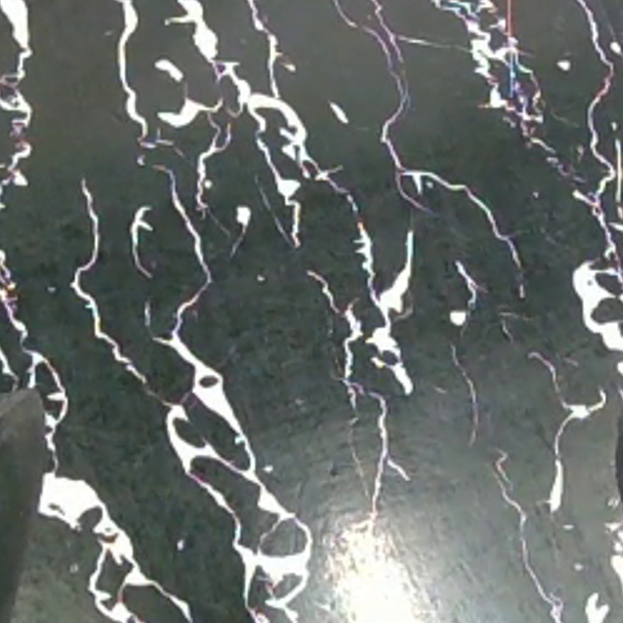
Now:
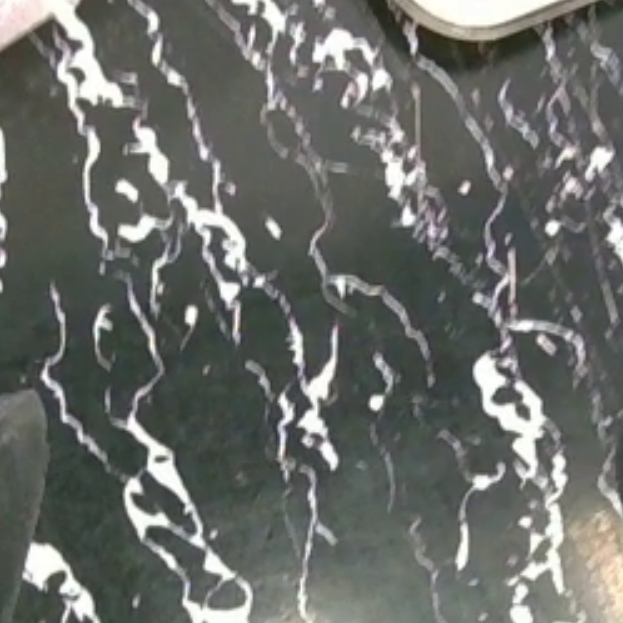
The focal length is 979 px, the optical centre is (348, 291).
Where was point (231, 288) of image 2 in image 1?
[289, 184]
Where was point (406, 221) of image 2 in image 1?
[496, 104]
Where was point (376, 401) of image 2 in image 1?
[458, 316]
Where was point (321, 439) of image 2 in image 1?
[394, 359]
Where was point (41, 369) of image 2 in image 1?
[71, 277]
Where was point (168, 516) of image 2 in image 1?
[217, 447]
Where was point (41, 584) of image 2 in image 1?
[73, 521]
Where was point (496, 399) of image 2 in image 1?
[598, 314]
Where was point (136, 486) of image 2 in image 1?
[180, 412]
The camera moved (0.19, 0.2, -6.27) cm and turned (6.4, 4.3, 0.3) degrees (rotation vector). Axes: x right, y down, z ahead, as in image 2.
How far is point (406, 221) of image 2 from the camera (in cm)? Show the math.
Same point in image 1: (496, 104)
Lens distortion: small
Without the rotation = (496, 104) rotated by (-6.4, -4.3, -0.3) degrees = (419, 216)
Parallax in x = 419 - 406 = 13 px
Pixels from centre = 419 - 348 = 71 px
Depth = (focal length * move right - pixels from centre * move ahead) / parallax = (979 * 0.19 - 71 * (-6.27)) / 13 = (186.01 - (-445.17)) / 13 = 631.18 / 13 = 48.6 cm
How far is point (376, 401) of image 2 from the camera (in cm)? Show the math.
Same point in image 1: (458, 316)
Lens distortion: small
Without the rotation = (458, 316) rotated by (-6.4, -4.3, -0.3) degrees = (385, 425)
Parallax in y = 425 - 401 = 24 px
Pixels from centre = 425 - 291 = 134 px
Depth = (focal length * move down - pixels from centre * move ahead) / parallax = (979 * 0.2 - 134 * (-6.27)) / 24 = (195.8 - (-840.18)) / 24 = 1035.98 / 24 = 43.2 cm
